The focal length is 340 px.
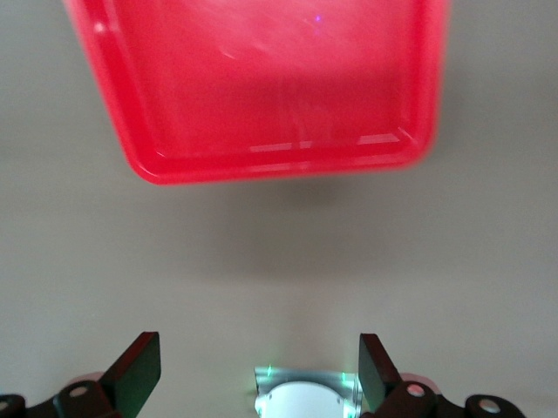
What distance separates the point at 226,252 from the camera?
1.547 feet

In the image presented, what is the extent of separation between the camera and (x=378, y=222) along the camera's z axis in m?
0.424

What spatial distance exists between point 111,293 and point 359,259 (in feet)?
1.284

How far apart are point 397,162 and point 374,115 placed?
56mm

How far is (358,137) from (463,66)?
0.119 metres

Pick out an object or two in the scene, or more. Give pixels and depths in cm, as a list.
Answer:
- red tray [262, 87]: 35.4 cm

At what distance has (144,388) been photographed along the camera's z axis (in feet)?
0.440

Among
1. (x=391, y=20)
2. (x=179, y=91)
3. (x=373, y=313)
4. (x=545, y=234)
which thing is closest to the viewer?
(x=391, y=20)

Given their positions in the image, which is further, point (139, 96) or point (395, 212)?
point (395, 212)

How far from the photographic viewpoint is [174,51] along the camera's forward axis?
34.4 cm

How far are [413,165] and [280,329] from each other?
0.327 m

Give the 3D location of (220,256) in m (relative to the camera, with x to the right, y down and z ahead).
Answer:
(-0.087, 0.062, 0.477)

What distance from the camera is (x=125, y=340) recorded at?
59.5cm

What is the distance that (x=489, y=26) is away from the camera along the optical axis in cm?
30.9

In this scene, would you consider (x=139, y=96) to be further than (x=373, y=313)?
No

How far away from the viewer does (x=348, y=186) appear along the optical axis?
40.4cm

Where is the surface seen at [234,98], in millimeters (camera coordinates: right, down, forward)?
(-50, -123, 363)

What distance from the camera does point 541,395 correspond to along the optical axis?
1.848 feet
